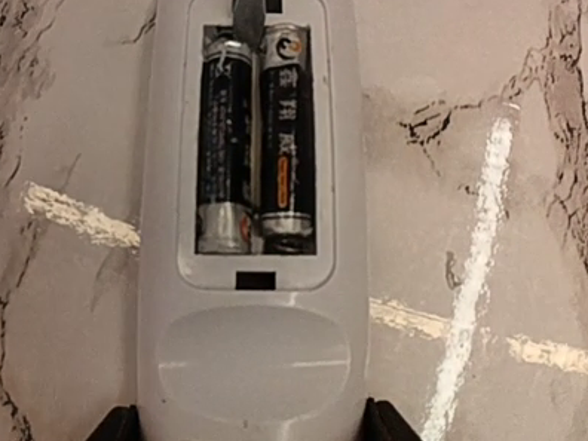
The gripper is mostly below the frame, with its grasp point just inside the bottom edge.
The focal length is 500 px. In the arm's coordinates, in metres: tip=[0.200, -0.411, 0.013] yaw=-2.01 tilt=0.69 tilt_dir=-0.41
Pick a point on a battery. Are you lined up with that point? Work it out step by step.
Battery: at (224, 167)
Going straight down, the gripper lands at: (250, 429)
Gap right in the image ≈ -0.004 m
Gap up in the image ≈ 0.050 m
Image right, in the arm's axes = (cos(yaw), sin(yaw)) = (cos(-2.01), sin(-2.01)) = (-0.425, -0.905)
Image up, in the arm's axes = (-sin(yaw), cos(yaw)) = (0.905, -0.425)
Move = gap right × image right + gap up × image up = -0.004 × (-0.425, -0.905) + 0.050 × (0.905, -0.425) = (0.047, -0.018) m
Goal = tip + move = (0.200, -0.411) + (0.047, -0.018) = (0.247, -0.429) m
Length of the move = √(0.047² + (-0.018)²) = 0.050 m
Lined up (within 0.02 m)? 0.050 ≥ 0.02, so no
